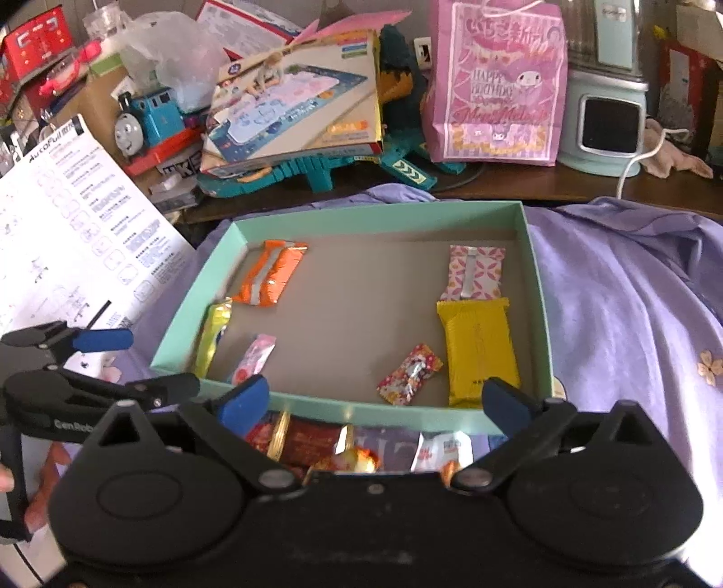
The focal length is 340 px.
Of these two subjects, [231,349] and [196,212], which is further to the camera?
[196,212]

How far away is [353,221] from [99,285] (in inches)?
19.28

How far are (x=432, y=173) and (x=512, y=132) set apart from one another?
0.143m

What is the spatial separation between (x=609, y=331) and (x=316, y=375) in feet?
0.977

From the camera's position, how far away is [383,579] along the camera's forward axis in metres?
0.035

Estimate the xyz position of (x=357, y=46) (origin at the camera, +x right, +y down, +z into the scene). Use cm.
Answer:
(-2.8, -42.0, 44.0)

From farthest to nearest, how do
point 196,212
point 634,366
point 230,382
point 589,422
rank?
point 196,212 > point 230,382 > point 634,366 > point 589,422

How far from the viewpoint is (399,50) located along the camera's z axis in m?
0.476

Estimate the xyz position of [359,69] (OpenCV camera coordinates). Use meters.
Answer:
(-0.024, -0.364, 0.441)

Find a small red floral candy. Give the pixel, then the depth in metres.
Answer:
[409, 373], 0.290 metres

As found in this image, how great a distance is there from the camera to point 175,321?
0.344 m

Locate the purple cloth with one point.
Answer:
[633, 293]

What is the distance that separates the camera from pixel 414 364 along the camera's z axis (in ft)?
0.967

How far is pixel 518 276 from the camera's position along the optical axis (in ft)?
1.120

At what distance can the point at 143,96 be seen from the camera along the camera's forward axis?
469 millimetres

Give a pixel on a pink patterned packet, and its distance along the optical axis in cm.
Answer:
(475,273), 34.8 cm

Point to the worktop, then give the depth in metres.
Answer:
(520, 185), 0.456 metres

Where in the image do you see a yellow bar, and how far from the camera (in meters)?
(481, 351), 0.280 meters

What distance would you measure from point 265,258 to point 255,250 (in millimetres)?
65

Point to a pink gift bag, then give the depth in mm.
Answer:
(497, 85), 362 mm

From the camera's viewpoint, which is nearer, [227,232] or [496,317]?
[496,317]

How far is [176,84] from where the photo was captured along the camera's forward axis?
1.649 feet

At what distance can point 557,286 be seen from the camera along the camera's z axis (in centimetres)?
32.7
